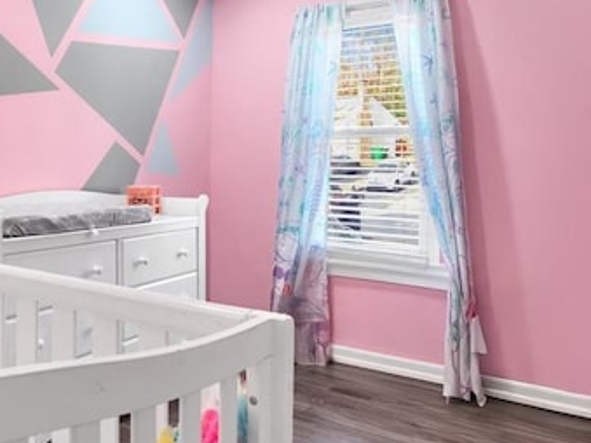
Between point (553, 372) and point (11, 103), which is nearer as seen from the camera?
point (11, 103)

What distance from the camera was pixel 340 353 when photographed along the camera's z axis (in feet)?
10.1

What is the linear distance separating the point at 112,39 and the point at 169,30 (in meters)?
0.45

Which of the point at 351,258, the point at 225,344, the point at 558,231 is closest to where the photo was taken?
the point at 225,344

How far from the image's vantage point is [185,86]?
311cm

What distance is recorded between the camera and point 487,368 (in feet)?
8.89

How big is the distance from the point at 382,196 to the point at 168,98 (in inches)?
51.2

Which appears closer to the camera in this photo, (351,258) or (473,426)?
(473,426)

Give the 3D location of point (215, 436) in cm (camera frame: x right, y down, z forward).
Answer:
(-14, 35, 92)

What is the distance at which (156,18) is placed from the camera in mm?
2831

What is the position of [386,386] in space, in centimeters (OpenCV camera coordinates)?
(44, 80, 278)

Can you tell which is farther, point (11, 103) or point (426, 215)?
point (426, 215)

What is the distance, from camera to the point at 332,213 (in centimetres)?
308

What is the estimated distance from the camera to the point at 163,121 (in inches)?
116

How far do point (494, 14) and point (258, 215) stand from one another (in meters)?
1.63

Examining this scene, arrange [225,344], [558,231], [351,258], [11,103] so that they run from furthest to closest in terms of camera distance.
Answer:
1. [351,258]
2. [558,231]
3. [11,103]
4. [225,344]

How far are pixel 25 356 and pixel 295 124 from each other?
2075mm

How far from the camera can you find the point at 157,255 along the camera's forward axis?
2395mm

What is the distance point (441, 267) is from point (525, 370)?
580 millimetres

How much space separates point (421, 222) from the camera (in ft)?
9.33

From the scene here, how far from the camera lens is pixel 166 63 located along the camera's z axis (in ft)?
9.66

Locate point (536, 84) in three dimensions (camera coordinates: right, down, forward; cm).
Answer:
(108, -63, 251)

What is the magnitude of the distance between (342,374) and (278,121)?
1427mm
